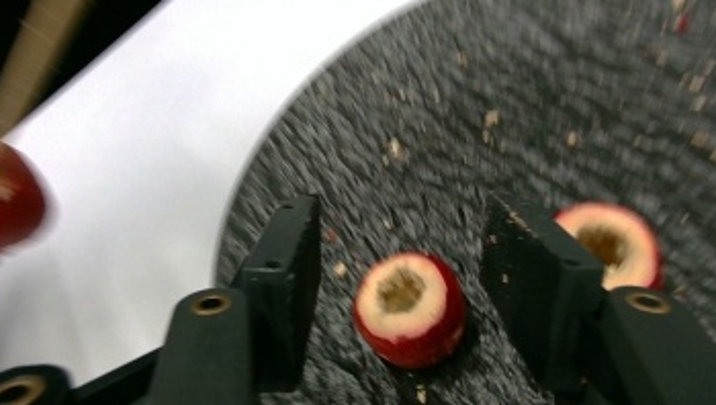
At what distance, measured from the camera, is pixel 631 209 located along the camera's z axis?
12.0 cm

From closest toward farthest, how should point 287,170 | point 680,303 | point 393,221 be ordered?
1. point 680,303
2. point 393,221
3. point 287,170

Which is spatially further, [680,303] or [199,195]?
[199,195]

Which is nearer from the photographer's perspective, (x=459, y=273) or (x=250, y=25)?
(x=459, y=273)

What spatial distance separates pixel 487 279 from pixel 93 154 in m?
0.311

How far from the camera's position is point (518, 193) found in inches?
5.51

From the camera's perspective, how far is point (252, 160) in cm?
18.8

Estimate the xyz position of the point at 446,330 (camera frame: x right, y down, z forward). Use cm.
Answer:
(2.2, 3.2, 11.0)

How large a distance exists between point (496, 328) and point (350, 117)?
0.106 m

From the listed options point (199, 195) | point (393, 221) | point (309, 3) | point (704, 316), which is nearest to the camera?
point (704, 316)

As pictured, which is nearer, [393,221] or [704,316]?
[704,316]

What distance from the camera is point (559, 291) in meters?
0.068

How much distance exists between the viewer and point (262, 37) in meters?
0.302

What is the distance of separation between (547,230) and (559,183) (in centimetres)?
6.4

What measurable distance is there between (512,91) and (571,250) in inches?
4.14

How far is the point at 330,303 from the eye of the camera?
14.5 cm

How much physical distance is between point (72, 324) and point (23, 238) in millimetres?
144

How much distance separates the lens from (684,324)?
59 millimetres

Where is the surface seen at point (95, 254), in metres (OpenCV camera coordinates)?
(-0.145, 0.029, 0.248)

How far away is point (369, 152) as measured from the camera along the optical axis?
17.7 cm

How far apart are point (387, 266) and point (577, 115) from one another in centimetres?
8.2

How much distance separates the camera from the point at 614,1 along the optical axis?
15.5 cm

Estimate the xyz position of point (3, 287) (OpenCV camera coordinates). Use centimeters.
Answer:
(-21.5, 5.2, 27.3)
